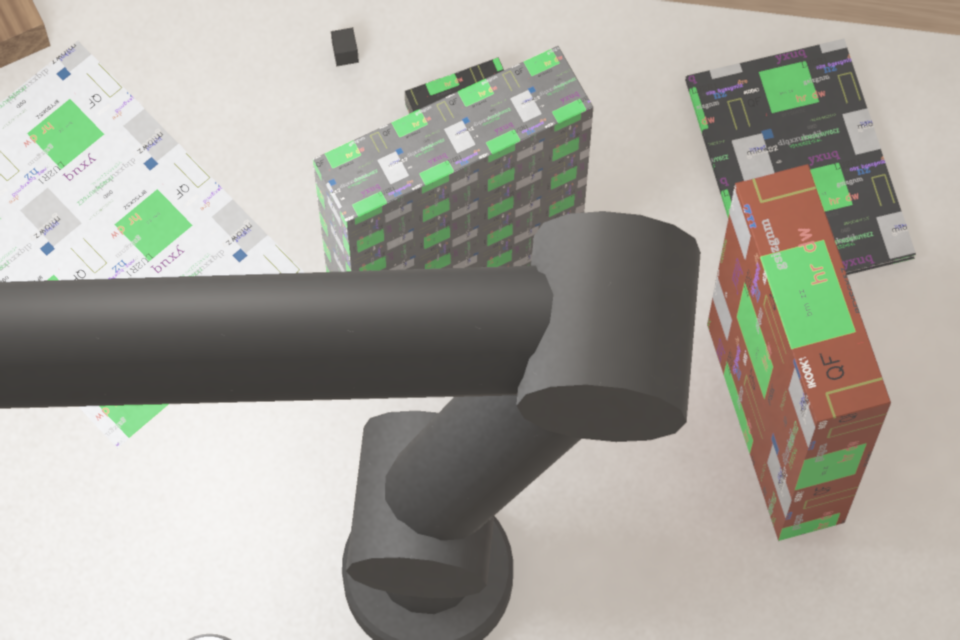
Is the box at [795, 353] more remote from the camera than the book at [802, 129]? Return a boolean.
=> false
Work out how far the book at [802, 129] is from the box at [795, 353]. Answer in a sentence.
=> The distance from the book at [802, 129] to the box at [795, 353] is 41 centimeters.
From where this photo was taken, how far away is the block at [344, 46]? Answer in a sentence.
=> The block at [344, 46] sits 256 centimeters from the camera.
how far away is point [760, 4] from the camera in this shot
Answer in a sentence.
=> The picture puts point [760, 4] at a depth of 340 centimeters.
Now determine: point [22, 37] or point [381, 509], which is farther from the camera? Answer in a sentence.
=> Of the two, point [22, 37] and point [381, 509], the farther is point [22, 37].
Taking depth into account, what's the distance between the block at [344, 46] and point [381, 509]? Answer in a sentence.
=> The estimated distance from point [381, 509] to the block at [344, 46] is 51 centimeters.
